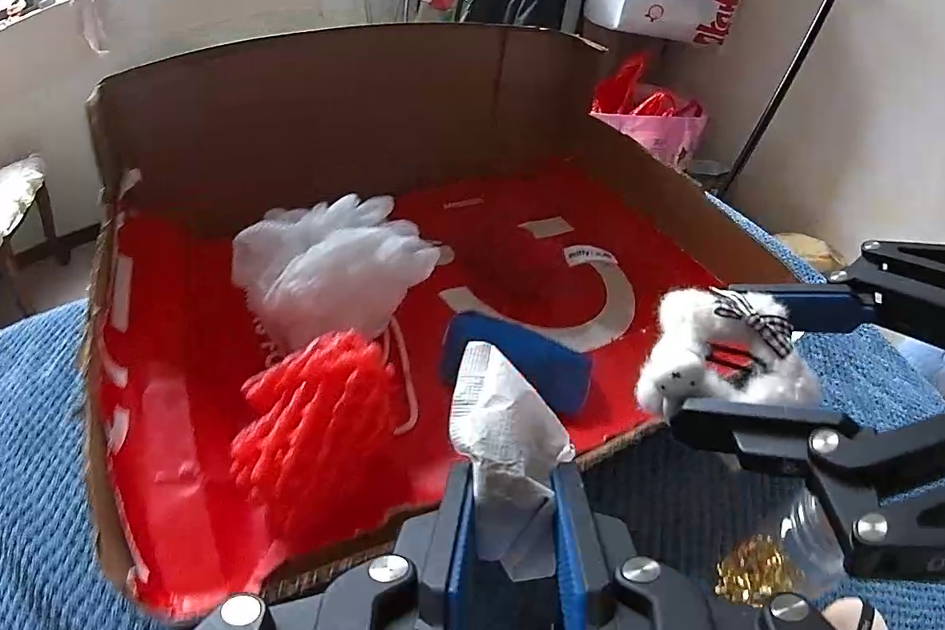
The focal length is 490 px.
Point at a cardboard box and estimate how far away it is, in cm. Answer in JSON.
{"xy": [238, 131], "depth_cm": 25.4}
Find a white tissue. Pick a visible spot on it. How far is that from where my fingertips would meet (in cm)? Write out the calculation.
Where the fingertips would meet: pixel (512, 481), depth ≈ 13.1 cm
White tissue: pixel (504, 427), depth ≈ 11.2 cm
Forward = object depth − fingertip depth = 11.2 − 13.1 = -1.9 cm
Right of the fingertips ≈ -0.2 cm
Down from the fingertips ≈ -1.8 cm
Distance = √(forward² + right² + down²) = √((-1.9)² + (-0.2)² + (-1.8)²) = 2.6 cm
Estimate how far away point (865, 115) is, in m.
0.72
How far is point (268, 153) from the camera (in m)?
0.28
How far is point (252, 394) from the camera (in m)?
0.17
